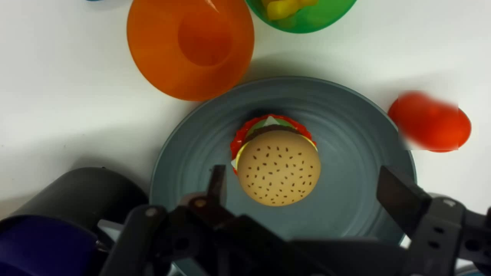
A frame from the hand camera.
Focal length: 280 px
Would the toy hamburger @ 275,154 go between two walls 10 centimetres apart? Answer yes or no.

yes

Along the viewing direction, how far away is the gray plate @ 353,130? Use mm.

Estimated at 270 millimetres.

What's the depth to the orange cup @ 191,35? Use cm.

It's roughly 24.5 centimetres from the lens.

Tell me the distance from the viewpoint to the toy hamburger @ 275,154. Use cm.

The camera is 21.4 centimetres from the toy hamburger @ 275,154.

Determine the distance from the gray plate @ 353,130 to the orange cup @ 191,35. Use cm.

About 17.3 centimetres apart.

